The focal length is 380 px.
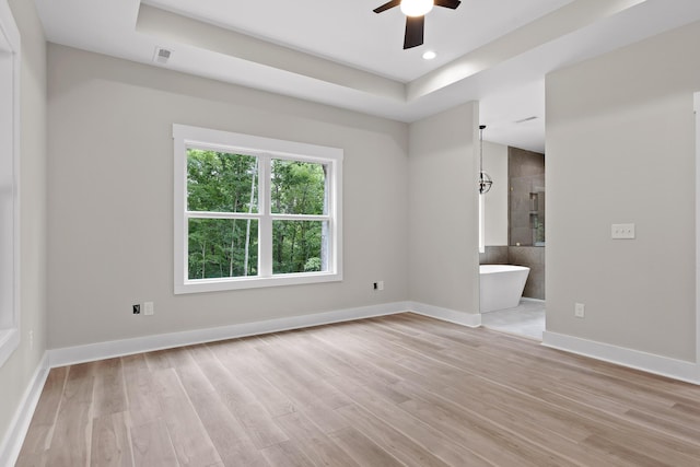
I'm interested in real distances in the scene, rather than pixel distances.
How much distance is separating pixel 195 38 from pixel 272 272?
2447 millimetres

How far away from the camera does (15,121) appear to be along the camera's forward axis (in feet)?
6.73

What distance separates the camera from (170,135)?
368 cm

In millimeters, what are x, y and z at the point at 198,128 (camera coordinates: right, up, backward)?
(-1525, 1057, -3807)

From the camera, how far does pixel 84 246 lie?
3275 millimetres

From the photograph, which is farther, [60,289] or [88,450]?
[60,289]

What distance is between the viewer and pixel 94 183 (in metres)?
3.32

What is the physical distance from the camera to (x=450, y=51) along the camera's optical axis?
3818mm

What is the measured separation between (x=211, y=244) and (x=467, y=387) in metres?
2.82

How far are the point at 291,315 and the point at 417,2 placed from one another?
333 centimetres

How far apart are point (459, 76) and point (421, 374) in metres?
2.96

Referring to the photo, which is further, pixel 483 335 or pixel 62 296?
pixel 483 335

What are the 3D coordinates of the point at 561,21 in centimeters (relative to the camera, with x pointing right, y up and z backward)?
(170, 170, -303)

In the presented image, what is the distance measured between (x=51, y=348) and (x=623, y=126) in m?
5.15

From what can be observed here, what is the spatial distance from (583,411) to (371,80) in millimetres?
3694

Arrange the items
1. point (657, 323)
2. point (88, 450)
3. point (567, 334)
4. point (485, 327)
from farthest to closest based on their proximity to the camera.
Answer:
point (485, 327), point (567, 334), point (657, 323), point (88, 450)

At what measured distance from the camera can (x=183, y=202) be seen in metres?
3.74

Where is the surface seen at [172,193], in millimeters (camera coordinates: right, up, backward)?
(-1735, 395, -3691)

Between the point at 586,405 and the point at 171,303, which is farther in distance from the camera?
the point at 171,303

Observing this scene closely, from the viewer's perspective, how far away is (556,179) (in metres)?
3.70

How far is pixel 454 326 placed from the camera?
452cm

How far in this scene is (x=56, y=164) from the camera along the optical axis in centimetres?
317

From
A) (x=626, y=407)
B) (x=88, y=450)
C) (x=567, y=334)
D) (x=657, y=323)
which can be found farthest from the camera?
(x=567, y=334)
